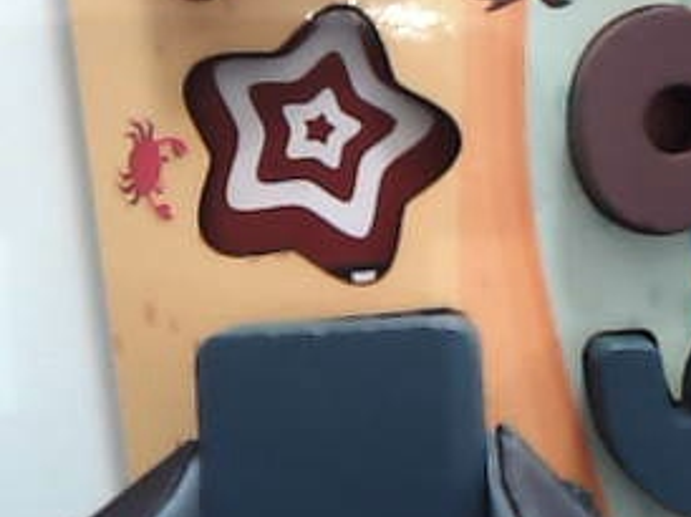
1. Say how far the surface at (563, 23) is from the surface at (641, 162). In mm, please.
around 20 mm
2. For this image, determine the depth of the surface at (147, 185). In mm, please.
around 141 mm
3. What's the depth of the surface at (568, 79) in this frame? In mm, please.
around 138 mm
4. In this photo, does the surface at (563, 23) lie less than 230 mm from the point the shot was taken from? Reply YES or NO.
YES
